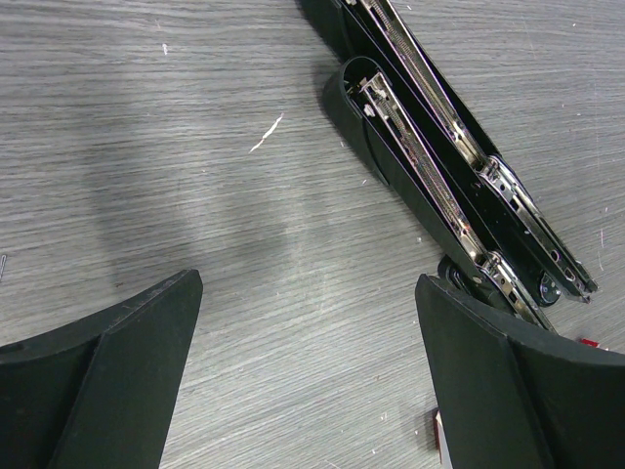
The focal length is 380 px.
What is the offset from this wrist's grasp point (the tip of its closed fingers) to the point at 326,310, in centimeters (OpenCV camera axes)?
(1.0, 2.4, 6.3)

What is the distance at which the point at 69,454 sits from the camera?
0.240 feet

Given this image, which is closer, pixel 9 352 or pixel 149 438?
pixel 9 352

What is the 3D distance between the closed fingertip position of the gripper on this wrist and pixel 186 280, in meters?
0.04

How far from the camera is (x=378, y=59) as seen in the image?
18.3cm

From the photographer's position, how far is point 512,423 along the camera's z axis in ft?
0.26

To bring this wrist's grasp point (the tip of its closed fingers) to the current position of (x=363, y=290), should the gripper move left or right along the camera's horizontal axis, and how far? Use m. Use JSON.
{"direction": "right", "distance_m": 0.032}

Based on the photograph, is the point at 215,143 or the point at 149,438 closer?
the point at 149,438

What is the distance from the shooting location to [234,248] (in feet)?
0.61

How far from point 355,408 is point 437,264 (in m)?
0.10

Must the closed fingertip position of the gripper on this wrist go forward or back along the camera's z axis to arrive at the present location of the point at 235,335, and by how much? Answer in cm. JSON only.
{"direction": "forward", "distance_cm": 4.1}

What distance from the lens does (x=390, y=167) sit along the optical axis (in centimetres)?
20.1

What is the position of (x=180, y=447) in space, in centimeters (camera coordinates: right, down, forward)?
(-6.5, 10.3, 18.4)

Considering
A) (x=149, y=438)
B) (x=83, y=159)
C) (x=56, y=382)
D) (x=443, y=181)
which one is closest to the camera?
(x=56, y=382)

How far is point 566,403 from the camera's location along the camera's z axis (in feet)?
0.20

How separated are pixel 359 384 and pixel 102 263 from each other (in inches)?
6.14

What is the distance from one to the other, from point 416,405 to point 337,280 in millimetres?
110

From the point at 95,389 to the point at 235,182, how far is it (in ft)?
0.39

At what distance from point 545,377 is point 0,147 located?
183mm

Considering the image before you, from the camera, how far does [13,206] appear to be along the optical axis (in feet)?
0.47

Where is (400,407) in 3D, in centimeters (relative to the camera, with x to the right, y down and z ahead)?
(5.7, 11.1, 24.6)

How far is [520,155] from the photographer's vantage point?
0.27m

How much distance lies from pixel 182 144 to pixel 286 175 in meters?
0.05

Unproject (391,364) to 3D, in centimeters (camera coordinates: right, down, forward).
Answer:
(4.9, 8.0, 23.8)

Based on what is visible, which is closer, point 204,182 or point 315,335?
point 204,182

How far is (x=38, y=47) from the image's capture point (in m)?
0.14

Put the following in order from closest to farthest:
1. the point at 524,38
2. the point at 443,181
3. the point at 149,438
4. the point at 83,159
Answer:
the point at 149,438
the point at 83,159
the point at 443,181
the point at 524,38
